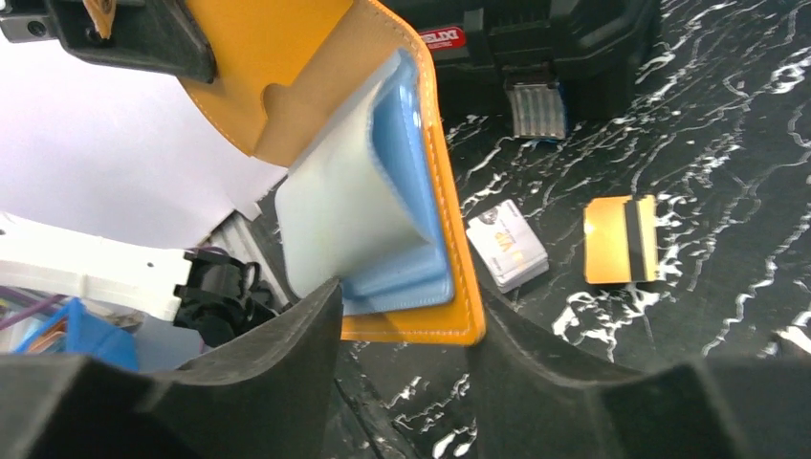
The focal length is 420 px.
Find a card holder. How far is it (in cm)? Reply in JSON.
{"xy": [356, 200], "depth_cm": 12.1}
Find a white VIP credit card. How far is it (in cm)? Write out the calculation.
Pixel: (502, 236)
Endpoints: (484, 260), (532, 230)
Size in the image = sqrt((532 - 484)**2 + (260 - 230)**2) = 57 px
Actual size ~ 5.8 cm
Distance = focal length * actual size / size in the image = 420 * 5.8 / 57 = 42.7 cm
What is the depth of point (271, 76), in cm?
13.8
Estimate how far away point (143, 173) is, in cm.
66.3
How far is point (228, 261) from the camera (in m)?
0.47
